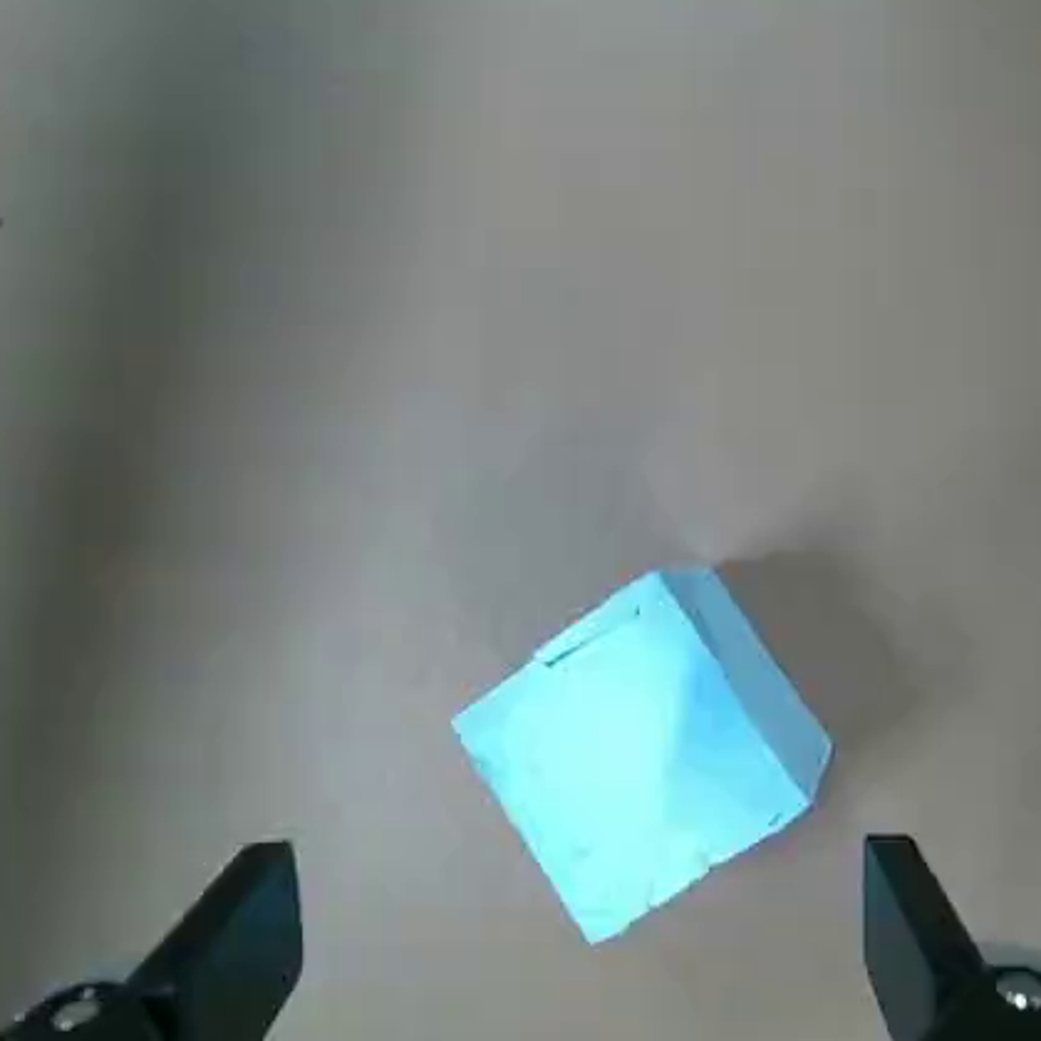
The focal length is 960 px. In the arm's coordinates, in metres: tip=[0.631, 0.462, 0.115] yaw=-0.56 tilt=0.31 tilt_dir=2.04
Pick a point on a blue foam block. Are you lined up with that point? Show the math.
Blue foam block: pixel (648, 747)
Where the gripper would land: (667, 774)
Offset right in the image ≈ -0.005 m
Offset up in the image ≈ 0.005 m
Image right, in the arm's axes = (cos(yaw), sin(yaw)) = (cos(-0.56), sin(-0.56)) = (0.847, -0.531)
Image up, in the arm's axes = (-sin(yaw), cos(yaw)) = (0.531, 0.847)
Move = offset right × image right + offset up × image up = -0.005 × (0.847, -0.531) + 0.005 × (0.531, 0.847) = (-0.002, 0.007) m
Goal = tip + move = (0.631, 0.462) + (-0.002, 0.007) = (0.629, 0.469) m
Length of the move = √((-0.002)² + 0.007²) = 0.007 m
Lined up (within 0.02 m)? 0.007 < 0.02, so yes
